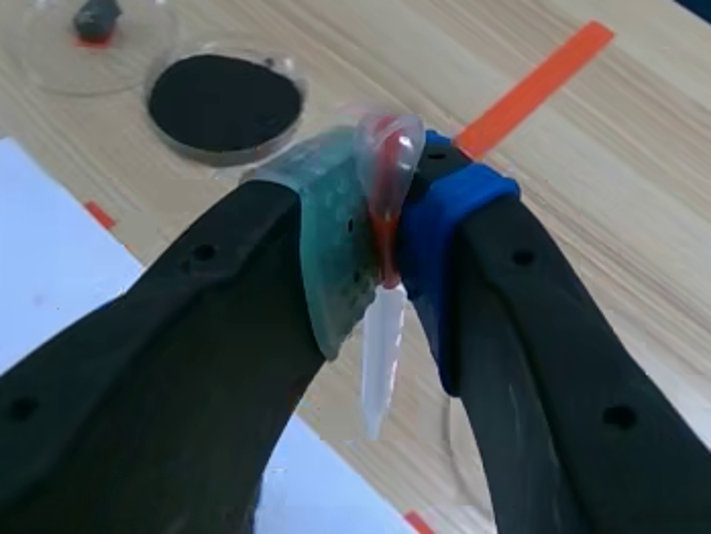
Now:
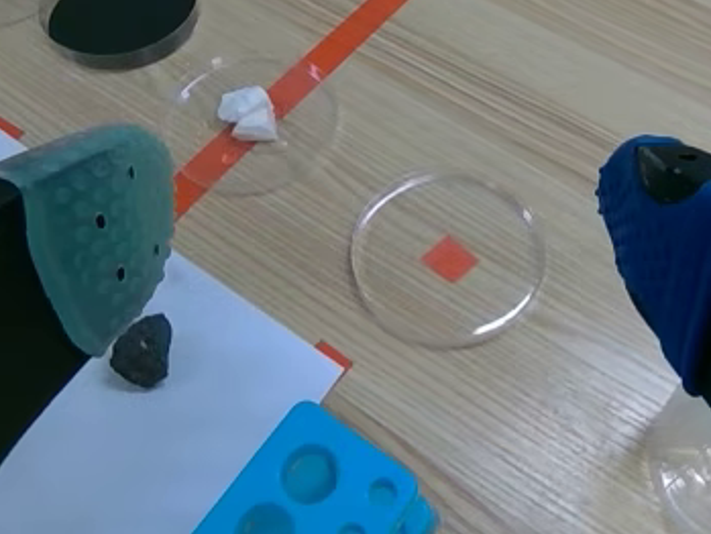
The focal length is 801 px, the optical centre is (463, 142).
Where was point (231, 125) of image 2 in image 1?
hidden
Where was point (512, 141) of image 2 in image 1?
[612, 306]
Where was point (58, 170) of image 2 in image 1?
on the gripper
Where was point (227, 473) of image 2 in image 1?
out of view
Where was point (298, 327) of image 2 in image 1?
[389, 492]
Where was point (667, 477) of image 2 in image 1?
out of view
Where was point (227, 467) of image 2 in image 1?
out of view
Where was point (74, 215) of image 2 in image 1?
on the gripper
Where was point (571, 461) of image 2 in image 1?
out of view
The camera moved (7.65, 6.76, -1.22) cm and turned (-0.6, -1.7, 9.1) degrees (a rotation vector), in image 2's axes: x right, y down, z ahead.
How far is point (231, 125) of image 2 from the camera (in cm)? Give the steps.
Same point in image 1: hidden, so can't triangulate
Depth by eye ≈ 42.2 cm
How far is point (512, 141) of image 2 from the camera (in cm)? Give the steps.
Same point in image 1: (612, 306)
Lens distortion: small
Corrected for the turn = (612, 306) rotated by (0.6, 1.7, -9.1) degrees = (660, 271)
Parallax in x = 660 - 512 = 148 px
Pixels from centre = 660 - 463 = 197 px
Depth = (focal length · move right - pixels from centre · move ahead) / parallax = (801 · 7.65 - 197 · (-1.22)) / 148 = (6127.65 - (-240.34)) / 148 = 6367.99 / 148 = 43.0 cm
